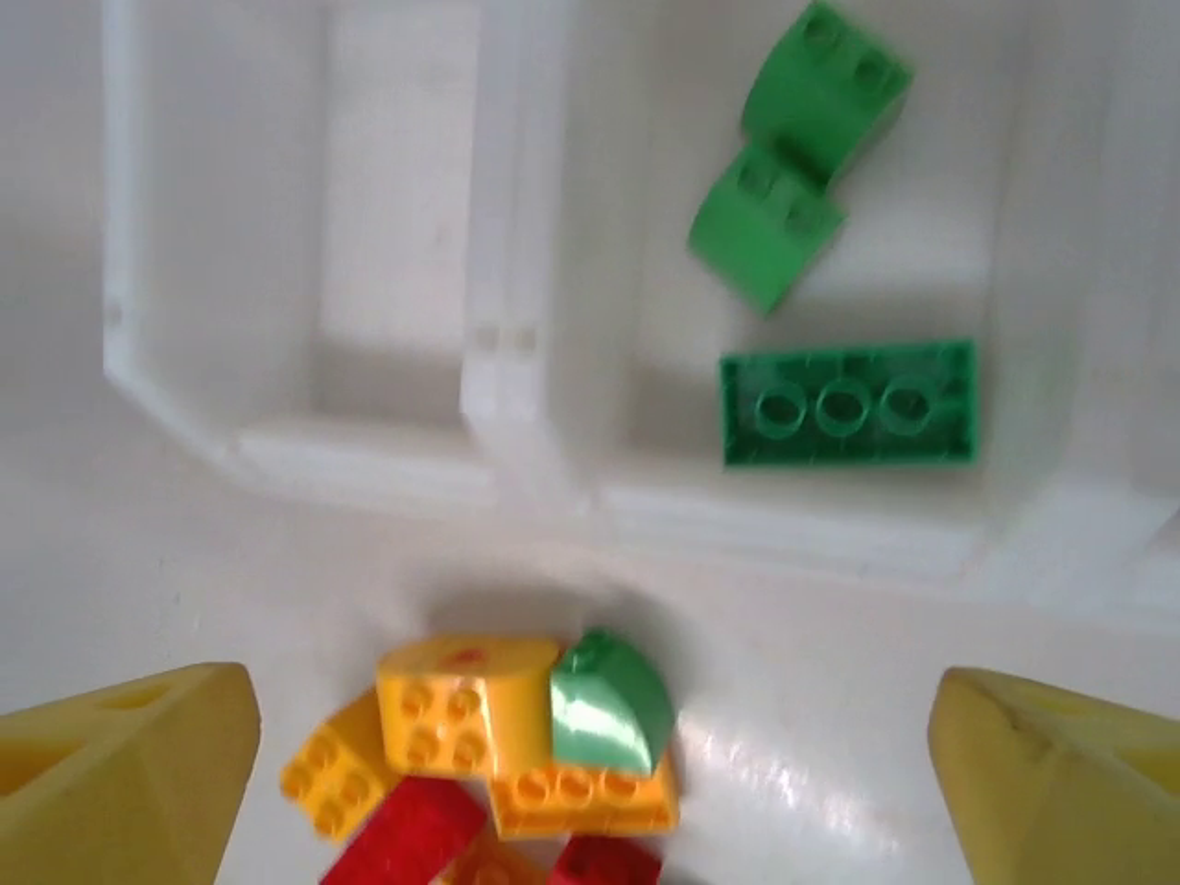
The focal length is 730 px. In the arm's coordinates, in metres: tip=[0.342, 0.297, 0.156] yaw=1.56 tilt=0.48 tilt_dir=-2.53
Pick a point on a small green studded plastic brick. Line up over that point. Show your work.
Small green studded plastic brick: at (898, 404)
Going straight down, the gripper lands at: (708, 541)
Offset right in the image ≈ 0.048 m
Offset up in the image ≈ 0.037 m
Image right, in the arm's axes = (cos(yaw), sin(yaw)) = (cos(1.56), sin(1.56)) = (0.011, 1.000)
Image up, in the arm's axes = (-sin(yaw), cos(yaw)) = (-1.000, 0.011)
Move = offset right · image right + offset up · image up = 0.048 · (0.011, 1.000) + 0.037 · (-1.000, 0.011) = (-0.036, 0.048) m
Goal = tip + move = (0.342, 0.297) + (-0.036, 0.048) = (0.306, 0.345) m
Distance to move = √((-0.036)² + 0.048²) = 0.060 m
Lined up to begin with (within 0.02 m)? 0.060 ≥ 0.02, so no
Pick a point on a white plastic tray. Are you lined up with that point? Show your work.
White plastic tray: at (314, 318)
Going straight down, the gripper lands at: (708, 541)
Offset right in the image ≈ -0.147 m
Offset up in the image ≈ 0.065 m
Image right, in the arm's axes = (cos(yaw), sin(yaw)) = (cos(1.56), sin(1.56)) = (0.011, 1.000)
Image up, in the arm's axes = (-sin(yaw), cos(yaw)) = (-1.000, 0.011)
Move = offset right · image right + offset up · image up = -0.147 · (0.011, 1.000) + 0.065 · (-1.000, 0.011) = (-0.067, -0.146) m
Goal = tip + move = (0.342, 0.297) + (-0.067, -0.146) = (0.275, 0.151) m
Distance to move = √((-0.067)² + (-0.146)²) = 0.161 m
Lined up (within 0.02 m)? 0.161 ≥ 0.02, so no
